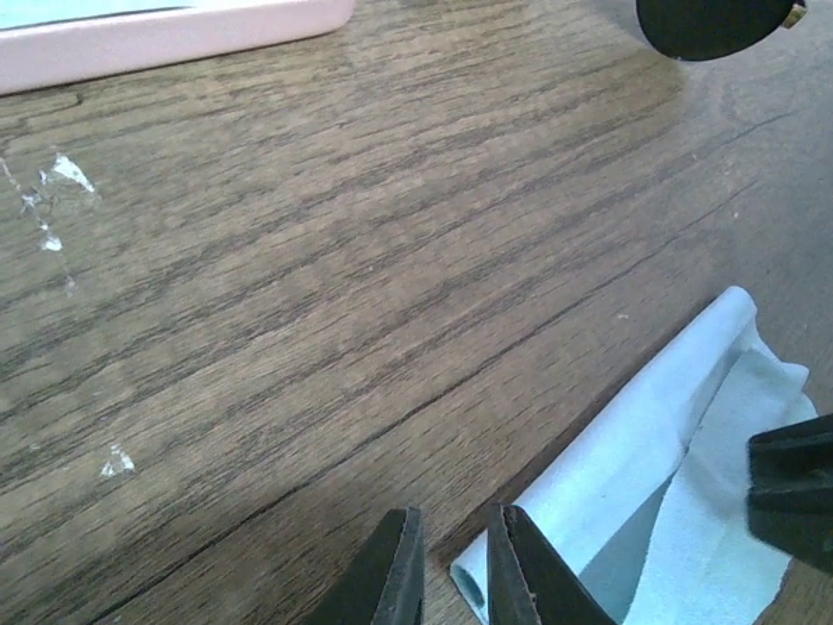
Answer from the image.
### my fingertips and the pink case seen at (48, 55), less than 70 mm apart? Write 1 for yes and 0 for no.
0

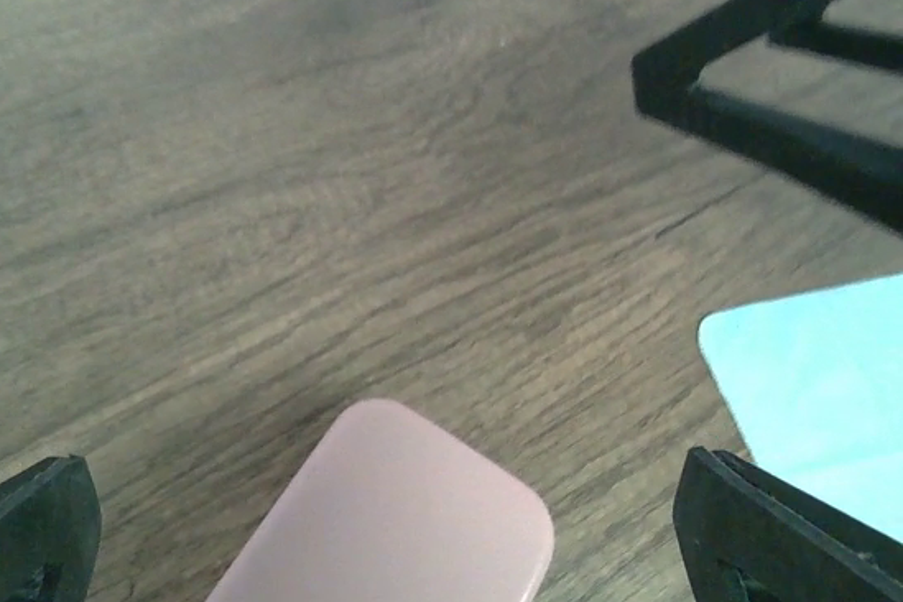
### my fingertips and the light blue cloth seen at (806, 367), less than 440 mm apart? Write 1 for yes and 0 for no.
1

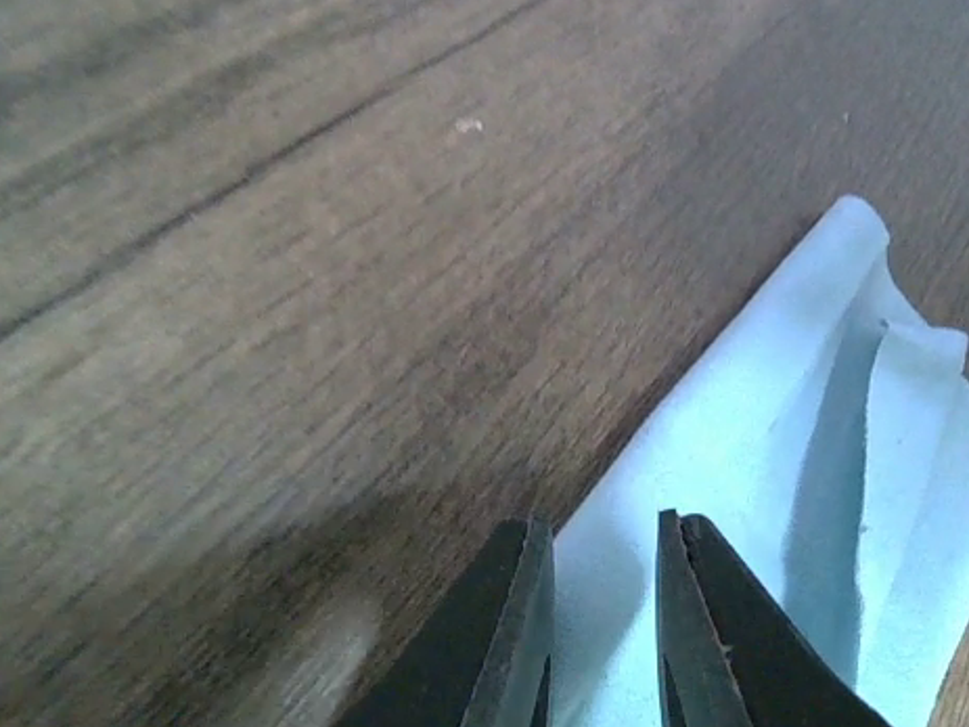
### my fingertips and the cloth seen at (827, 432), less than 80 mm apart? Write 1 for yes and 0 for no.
1

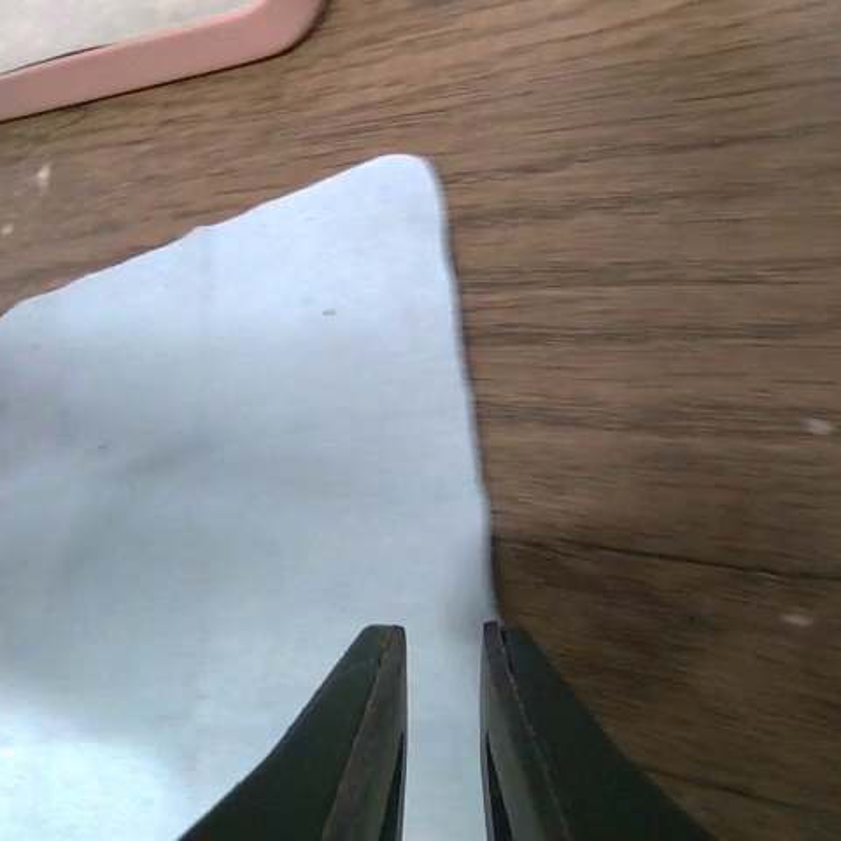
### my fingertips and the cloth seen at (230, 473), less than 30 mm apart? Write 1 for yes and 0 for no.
0

